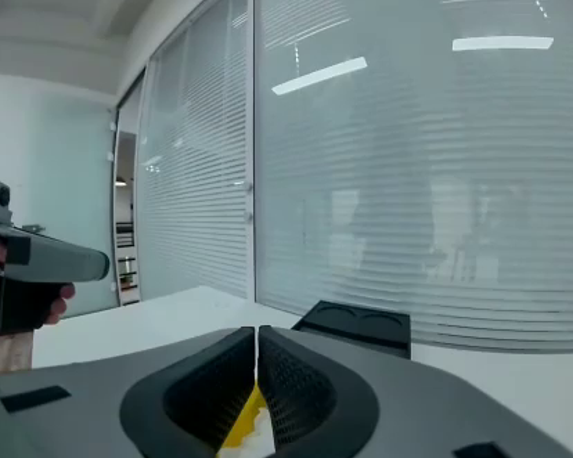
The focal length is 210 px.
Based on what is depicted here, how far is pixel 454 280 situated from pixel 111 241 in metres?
2.661

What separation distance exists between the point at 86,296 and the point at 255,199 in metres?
2.347

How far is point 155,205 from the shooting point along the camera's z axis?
3.454ft

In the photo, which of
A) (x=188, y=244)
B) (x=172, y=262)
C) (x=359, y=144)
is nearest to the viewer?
(x=359, y=144)

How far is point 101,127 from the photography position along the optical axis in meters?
1.577

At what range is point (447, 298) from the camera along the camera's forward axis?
0.372 metres

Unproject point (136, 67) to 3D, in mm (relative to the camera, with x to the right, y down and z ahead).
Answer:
(-1273, -1406, 1246)

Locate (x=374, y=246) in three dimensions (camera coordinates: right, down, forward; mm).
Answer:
(197, 41, 455)

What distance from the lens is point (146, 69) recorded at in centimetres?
115.1

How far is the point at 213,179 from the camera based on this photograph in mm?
747

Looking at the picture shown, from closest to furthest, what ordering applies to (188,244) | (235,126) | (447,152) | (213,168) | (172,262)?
(447,152) < (235,126) < (213,168) < (188,244) < (172,262)

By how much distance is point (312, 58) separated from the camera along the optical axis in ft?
1.605

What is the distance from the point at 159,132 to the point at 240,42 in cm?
69.7

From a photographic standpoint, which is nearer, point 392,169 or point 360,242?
point 392,169

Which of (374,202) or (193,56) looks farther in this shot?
(193,56)

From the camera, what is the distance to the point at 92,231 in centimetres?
165.0

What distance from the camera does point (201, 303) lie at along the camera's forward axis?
60.2 cm

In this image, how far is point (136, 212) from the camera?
49.55 inches

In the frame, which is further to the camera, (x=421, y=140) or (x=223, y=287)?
(x=223, y=287)

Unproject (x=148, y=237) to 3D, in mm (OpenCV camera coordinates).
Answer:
(-849, 58, 1134)

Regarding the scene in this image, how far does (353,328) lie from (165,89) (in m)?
1.470

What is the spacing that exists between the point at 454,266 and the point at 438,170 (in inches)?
7.58

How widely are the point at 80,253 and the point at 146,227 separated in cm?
128.6
